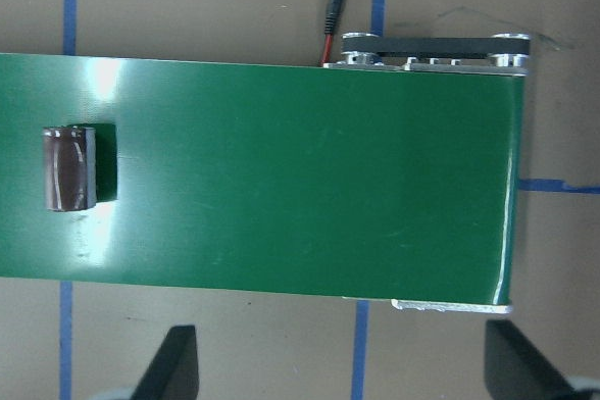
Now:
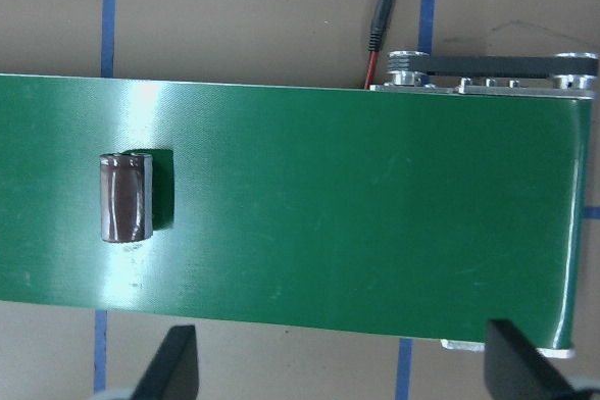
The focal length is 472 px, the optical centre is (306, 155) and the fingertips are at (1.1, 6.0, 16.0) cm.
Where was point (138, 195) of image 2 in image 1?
[81, 165]
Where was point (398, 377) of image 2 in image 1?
[355, 344]
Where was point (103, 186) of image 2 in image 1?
[46, 157]
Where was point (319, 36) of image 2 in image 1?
[277, 19]
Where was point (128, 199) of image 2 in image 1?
[70, 169]
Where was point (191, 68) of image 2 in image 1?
[149, 47]
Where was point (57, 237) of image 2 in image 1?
[2, 210]
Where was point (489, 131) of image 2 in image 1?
[431, 106]
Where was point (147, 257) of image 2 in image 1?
[92, 228]
